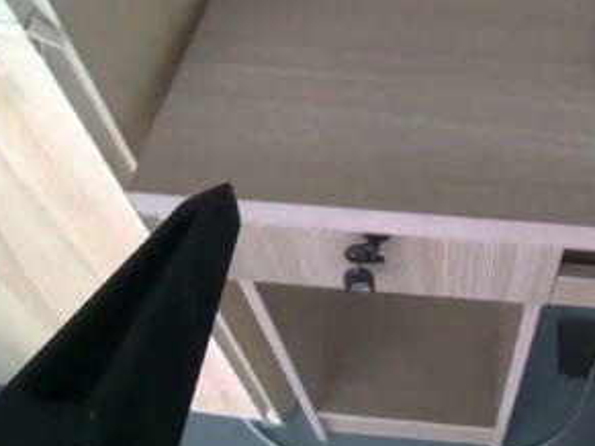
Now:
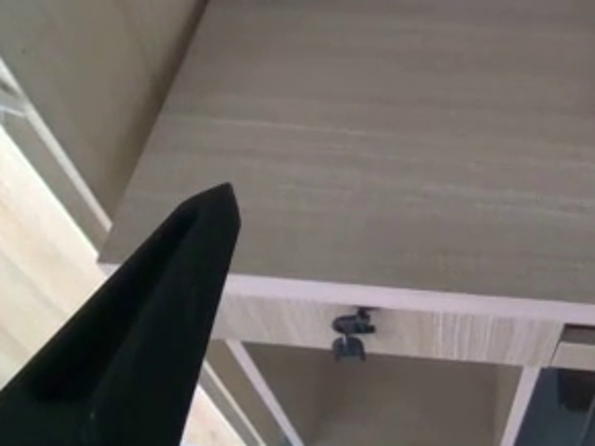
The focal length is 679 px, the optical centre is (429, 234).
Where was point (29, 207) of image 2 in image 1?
[62, 144]
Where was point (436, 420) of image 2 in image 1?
[440, 384]
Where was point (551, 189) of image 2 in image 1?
[548, 127]
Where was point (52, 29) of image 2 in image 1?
out of view
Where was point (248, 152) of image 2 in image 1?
[265, 95]
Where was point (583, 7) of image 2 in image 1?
out of view
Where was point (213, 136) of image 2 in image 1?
[232, 81]
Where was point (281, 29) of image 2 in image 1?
out of view
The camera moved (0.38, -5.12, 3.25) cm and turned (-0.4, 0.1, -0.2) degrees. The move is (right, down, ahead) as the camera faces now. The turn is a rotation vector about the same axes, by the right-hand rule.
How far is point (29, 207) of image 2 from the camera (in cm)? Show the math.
In image 1: (62, 144)
Lens distortion: small
Corrected for the turn = (62, 144) rotated by (0.4, -0.1, 0.2) degrees = (60, 138)
Shift in y = 138 - 207 = -69 px
Pixels from centre = 138 - 234 = -96 px
Depth = (focal length * move down - pixels from centre * move ahead) / shift = (679 * (-5.12) - (-96) * 3.25) / (-69) = (-3476.48 - (-312)) / (-69) = -3164.48 / (-69) = 45.9 cm
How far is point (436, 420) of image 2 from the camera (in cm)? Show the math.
In image 1: (440, 384)
Lens distortion: small
Corrected for the turn = (440, 384) rotated by (0.4, -0.1, 0.2) degrees = (438, 379)
Shift in y = 379 - 420 = -41 px
Pixels from centre = 379 - 234 = 145 px
Depth = (focal length * move down - pixels from centre * move ahead) / shift = (679 * (-5.12) - 145 * 3.25) / (-41) = (-3476.48 - 471.25) / (-41) = -3947.73 / (-41) = 96.3 cm
